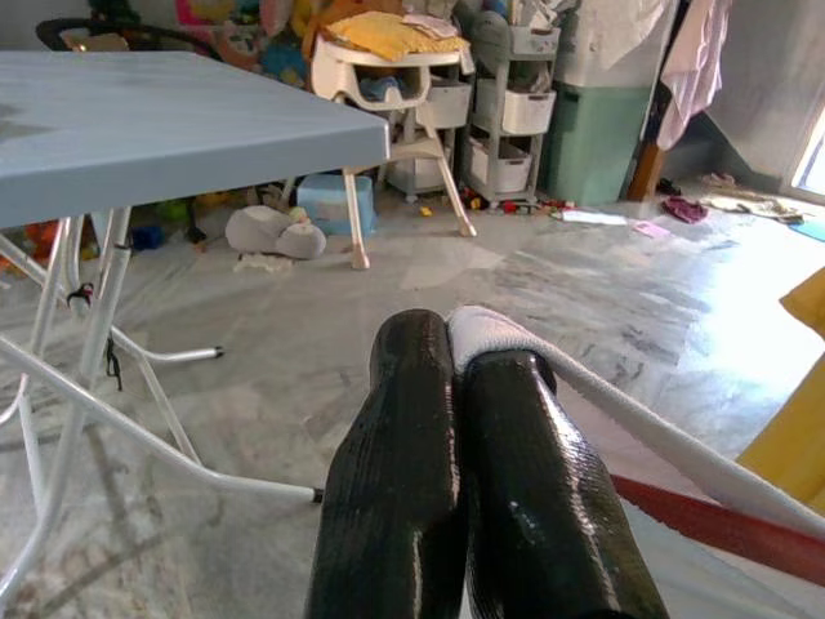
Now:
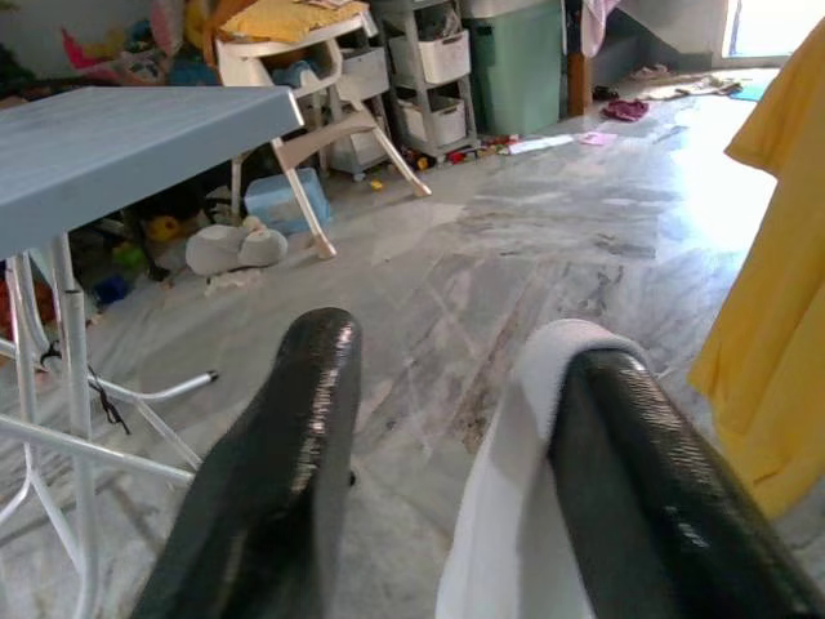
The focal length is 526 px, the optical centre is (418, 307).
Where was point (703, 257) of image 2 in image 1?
[724, 379]
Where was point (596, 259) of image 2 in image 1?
[618, 349]
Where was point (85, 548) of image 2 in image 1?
[53, 490]
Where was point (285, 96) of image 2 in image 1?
[381, 128]
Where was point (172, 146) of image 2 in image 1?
[263, 148]
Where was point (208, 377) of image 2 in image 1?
[213, 352]
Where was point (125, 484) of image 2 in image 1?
[105, 434]
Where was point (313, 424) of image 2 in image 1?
on the gripper
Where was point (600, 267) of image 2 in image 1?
[620, 358]
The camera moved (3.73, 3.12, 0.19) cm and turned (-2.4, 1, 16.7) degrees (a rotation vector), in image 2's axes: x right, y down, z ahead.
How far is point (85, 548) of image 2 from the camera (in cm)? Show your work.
Match in image 1: (53, 490)
Lens distortion: small
Without the rotation = (53, 490) rotated by (2.4, -1, -16.7) degrees = (111, 565)
Shift in x = 111 - 85 = 26 px
Pixels from centre = 111 - 418 = -307 px
Depth = (focal length * move right - pixels from centre * move ahead) / shift = (526 * 3.73 - (-307) * 0.19) / 26 = (1961.98 - (-58.33)) / 26 = 2020.31 / 26 = 77.7 cm
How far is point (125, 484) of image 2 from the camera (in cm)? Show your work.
Match in image 1: (105, 434)
Lens distortion: small
Without the rotation = (105, 434) rotated by (2.4, -1, -16.7) degrees = (143, 498)
Shift in x = 143 - 125 = 18 px
Pixels from centre = 143 - 418 = -275 px
Depth = (focal length * move right - pixels from centre * move ahead) / shift = (526 * 3.73 - (-275) * 0.19) / 18 = (1961.98 - (-52.25)) / 18 = 2014.23 / 18 = 111.9 cm
